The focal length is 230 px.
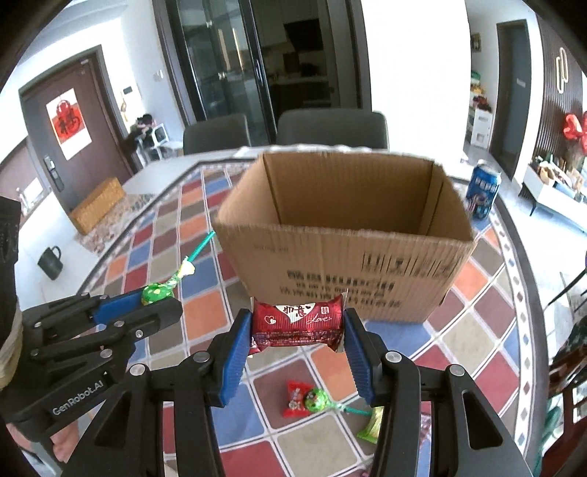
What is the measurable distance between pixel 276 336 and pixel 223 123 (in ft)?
3.220

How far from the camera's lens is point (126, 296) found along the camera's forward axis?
0.409ft

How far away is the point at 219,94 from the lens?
1.432 meters

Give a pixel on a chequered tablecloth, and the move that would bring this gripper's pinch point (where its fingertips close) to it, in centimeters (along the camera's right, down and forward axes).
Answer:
[206,312], offset (-13.4, 5.1, 17.7)

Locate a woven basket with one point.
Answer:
[98,209]

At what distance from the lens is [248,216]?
265 mm

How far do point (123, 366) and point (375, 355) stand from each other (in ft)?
0.360

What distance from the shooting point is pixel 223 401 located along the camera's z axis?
61 mm

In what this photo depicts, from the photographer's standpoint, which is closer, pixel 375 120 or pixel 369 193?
pixel 369 193

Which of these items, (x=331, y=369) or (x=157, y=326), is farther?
(x=331, y=369)

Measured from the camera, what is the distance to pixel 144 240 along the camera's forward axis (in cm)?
46.3

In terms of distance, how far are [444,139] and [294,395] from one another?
58.34 inches

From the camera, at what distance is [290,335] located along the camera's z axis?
0.106 meters

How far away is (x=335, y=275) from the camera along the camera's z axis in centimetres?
20.3

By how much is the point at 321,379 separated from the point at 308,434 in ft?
0.218

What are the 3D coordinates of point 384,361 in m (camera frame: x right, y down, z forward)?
(0.032, 0.039, 0.070)

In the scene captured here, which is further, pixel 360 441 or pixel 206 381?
pixel 360 441

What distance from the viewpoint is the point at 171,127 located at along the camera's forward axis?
1.646 m

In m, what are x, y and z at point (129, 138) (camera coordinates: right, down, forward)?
(-1.611, -1.107, 1.529)

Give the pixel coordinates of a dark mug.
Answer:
[50,261]

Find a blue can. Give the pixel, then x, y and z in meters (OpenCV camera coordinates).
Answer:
[483,193], at (0.344, -0.110, 0.300)
